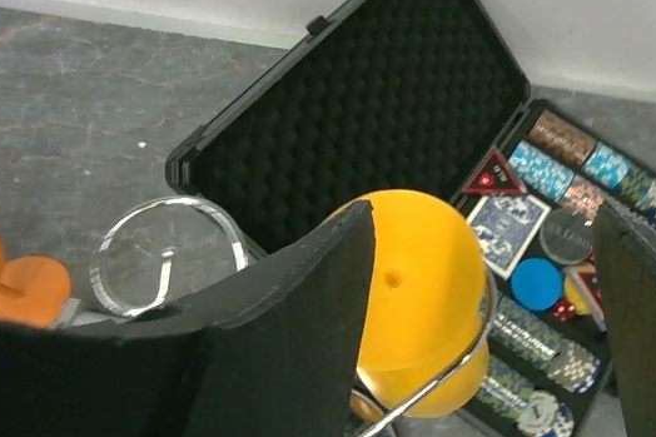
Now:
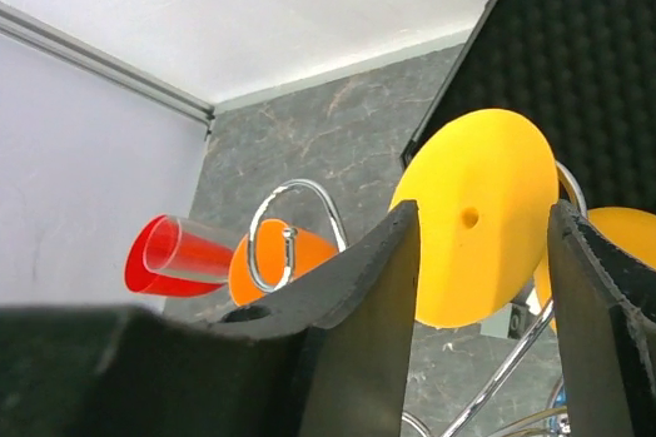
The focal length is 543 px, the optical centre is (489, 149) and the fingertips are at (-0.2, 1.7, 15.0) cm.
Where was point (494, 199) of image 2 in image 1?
[422, 267]
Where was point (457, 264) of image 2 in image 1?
[377, 316]
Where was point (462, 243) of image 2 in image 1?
[385, 299]
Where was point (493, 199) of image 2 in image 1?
[422, 267]
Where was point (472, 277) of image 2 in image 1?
[393, 331]
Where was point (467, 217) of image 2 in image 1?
[391, 277]
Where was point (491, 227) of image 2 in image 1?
[421, 290]
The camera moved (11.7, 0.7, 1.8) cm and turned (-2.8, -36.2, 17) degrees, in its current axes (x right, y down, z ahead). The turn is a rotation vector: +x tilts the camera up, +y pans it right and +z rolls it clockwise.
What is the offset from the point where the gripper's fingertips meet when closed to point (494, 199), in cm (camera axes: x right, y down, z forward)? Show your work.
Same point in image 1: (422, 267)
Lens distortion: small
Corrected for the turn = (422, 267) rotated by (2.8, 36.2, -17) degrees = (828, 214)
Shift in x = 828 - 494 = 334 px
Pixels from centre = 828 - 489 = 339 px
Depth = (focal length * move right - pixels from centre * move ahead) / shift = (543 * 11.7 - 339 * 1.8) / 334 = (6353.1 - 610.2) / 334 = 5742.9 / 334 = 17.2 cm
Right of the camera = (x - centre x) * depth / focal length = (494 - 489) * 17.2 / 543 = 0.2 cm
Down from the camera = (y - centre y) * depth / focal length = (199 - 149) * 17.2 / 543 = 1.6 cm
Offset = (right, down, depth) - fingertips = (0.2, 1.6, 17.2) - (-0.2, 1.7, 15.0) = (0.4, -0.1, 2.2) cm
Would closing now pinch that exact spot? no
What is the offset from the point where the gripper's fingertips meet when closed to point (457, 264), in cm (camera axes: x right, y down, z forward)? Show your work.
Same point in image 1: (377, 316)
Lens distortion: small
Corrected for the turn = (377, 316) rotated by (2.8, 36.2, -17) degrees = (789, 275)
Shift in x = 789 - 457 = 332 px
Pixels from centre = 789 - 489 = 300 px
Depth = (focal length * move right - pixels from centre * move ahead) / shift = (543 * 11.7 - 300 * 1.8) / 332 = (6353.1 - 540) / 332 = 5813.1 / 332 = 17.5 cm
Right of the camera = (x - centre x) * depth / focal length = (457 - 489) * 17.5 / 543 = -1.0 cm
Down from the camera = (y - centre y) * depth / focal length = (264 - 149) * 17.5 / 543 = 3.7 cm
Offset = (right, down, depth) - fingertips = (-1.0, 3.7, 17.5) - (-0.2, 1.7, 15.0) = (-0.8, 2.0, 2.5) cm
Would closing now pinch that exact spot? no
